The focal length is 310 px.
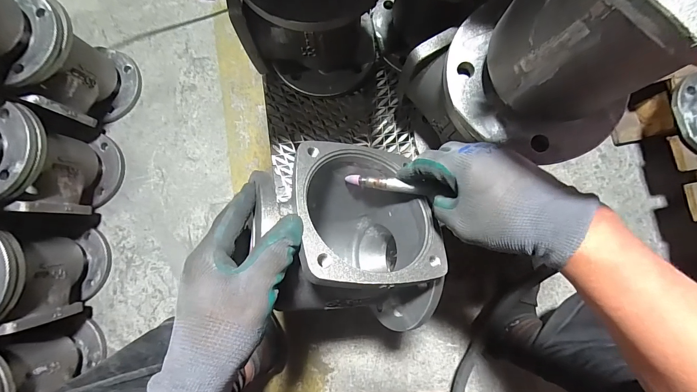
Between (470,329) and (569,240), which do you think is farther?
(470,329)

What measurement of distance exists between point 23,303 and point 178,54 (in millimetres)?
618

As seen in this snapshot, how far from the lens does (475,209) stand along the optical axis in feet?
0.842

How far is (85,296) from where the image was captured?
74.7 cm

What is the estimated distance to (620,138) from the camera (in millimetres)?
724

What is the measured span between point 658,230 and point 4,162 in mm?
1320

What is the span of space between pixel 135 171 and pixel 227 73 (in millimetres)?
329

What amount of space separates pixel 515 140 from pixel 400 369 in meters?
0.582

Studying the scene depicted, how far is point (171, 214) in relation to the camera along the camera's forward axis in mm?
756

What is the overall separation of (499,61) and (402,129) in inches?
10.50

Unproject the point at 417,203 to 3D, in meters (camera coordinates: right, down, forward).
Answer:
(0.078, 0.008, 0.352)

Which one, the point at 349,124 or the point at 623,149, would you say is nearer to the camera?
the point at 349,124

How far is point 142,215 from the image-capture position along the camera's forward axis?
0.762 m

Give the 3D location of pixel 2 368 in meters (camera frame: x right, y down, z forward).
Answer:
(-0.609, 0.304, 0.551)

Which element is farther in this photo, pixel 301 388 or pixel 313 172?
pixel 301 388

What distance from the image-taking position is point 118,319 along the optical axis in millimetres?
747

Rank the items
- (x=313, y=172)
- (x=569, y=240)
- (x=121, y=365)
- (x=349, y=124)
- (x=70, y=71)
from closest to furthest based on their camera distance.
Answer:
(x=569, y=240)
(x=313, y=172)
(x=121, y=365)
(x=349, y=124)
(x=70, y=71)

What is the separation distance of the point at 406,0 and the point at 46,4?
64.0 centimetres

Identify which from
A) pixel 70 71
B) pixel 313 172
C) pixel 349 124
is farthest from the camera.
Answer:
pixel 70 71

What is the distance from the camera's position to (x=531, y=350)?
1.801 feet

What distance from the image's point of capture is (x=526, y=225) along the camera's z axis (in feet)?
0.772

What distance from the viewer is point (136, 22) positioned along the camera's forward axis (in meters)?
0.814

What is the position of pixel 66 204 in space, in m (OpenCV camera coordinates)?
(-0.598, 0.017, 0.664)
